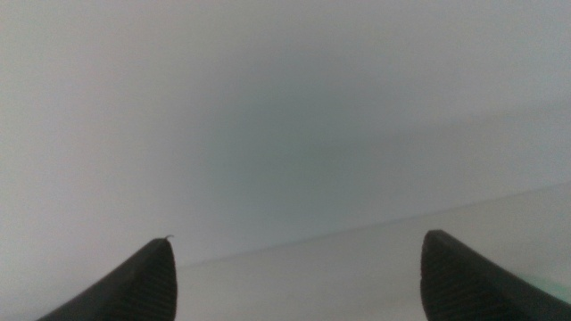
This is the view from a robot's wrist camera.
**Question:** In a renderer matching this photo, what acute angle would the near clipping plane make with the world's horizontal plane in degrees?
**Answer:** 64

